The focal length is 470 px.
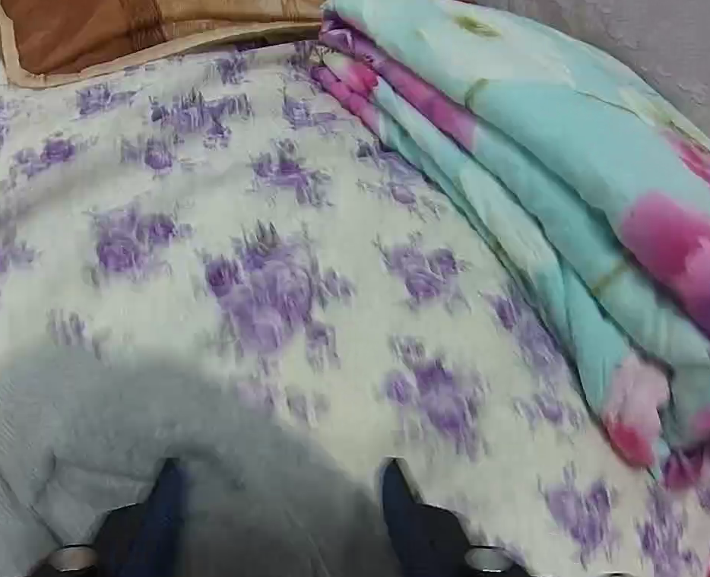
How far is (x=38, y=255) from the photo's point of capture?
0.579ft

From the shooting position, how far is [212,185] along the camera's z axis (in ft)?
0.787

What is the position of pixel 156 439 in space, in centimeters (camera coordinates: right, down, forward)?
(-7.0, 5.3, 15.0)

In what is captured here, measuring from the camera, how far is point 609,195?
0.240 metres

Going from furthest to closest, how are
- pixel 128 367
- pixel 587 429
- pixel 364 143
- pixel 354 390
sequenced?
pixel 364 143 → pixel 587 429 → pixel 354 390 → pixel 128 367

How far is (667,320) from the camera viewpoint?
22.1cm

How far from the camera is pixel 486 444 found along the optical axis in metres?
0.201

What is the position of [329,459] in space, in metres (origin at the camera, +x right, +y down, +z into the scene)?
(-0.009, 0.066, 0.173)

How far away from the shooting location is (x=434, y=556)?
77 millimetres

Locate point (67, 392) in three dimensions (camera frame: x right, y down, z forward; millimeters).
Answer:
(-107, 37, 148)

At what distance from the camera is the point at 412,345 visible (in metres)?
0.222

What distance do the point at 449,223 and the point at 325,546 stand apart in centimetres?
20.3

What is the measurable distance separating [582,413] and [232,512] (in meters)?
0.197

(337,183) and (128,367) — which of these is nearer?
(128,367)

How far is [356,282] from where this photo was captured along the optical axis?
9.22 inches

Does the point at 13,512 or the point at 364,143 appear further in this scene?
the point at 364,143

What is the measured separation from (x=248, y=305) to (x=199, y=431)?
0.208 feet

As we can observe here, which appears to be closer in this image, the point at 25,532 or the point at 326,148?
the point at 25,532

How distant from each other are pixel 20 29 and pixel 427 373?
1.352ft

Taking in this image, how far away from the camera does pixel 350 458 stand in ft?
0.579

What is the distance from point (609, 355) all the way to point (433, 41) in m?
0.240

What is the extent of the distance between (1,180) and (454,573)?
0.258 metres

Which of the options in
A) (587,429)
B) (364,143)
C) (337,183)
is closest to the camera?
(587,429)
